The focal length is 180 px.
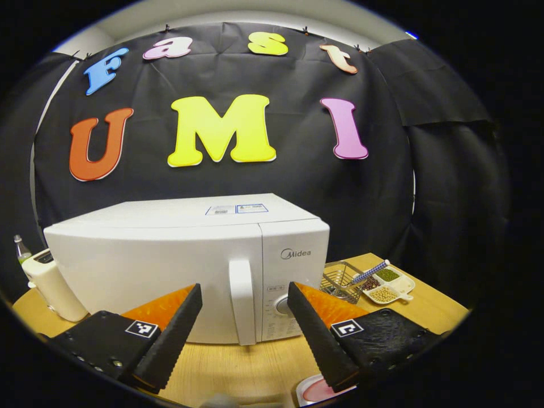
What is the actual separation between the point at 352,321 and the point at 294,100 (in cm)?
72.9

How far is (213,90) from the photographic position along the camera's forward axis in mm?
503

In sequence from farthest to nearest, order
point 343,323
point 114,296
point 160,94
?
point 160,94, point 114,296, point 343,323

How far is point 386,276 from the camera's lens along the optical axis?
364 millimetres

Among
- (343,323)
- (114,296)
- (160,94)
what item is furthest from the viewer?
(160,94)

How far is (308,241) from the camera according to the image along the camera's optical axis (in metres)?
0.173

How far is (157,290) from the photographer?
0.146m

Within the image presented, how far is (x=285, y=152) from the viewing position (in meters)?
0.581

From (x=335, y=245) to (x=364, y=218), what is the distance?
0.534ft

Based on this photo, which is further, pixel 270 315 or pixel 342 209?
pixel 342 209

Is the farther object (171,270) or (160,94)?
(160,94)

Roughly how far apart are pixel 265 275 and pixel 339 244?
1.777 feet

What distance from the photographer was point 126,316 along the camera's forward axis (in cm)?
6.1

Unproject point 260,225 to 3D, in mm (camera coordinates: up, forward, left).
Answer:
(-24, 171, 11)

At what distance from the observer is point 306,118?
59.1cm

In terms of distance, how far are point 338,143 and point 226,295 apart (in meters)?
0.636

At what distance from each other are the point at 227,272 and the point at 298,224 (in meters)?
0.087

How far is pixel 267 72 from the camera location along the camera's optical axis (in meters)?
0.549

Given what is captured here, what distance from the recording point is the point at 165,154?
1.557 ft

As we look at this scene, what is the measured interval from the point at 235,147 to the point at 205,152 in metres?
0.098

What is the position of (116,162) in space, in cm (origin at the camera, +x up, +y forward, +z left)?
(15.9, 40.9, 49.4)

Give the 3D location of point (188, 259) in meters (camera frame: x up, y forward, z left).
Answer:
(-0.059, 0.148, 0.076)

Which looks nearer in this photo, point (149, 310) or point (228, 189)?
point (149, 310)
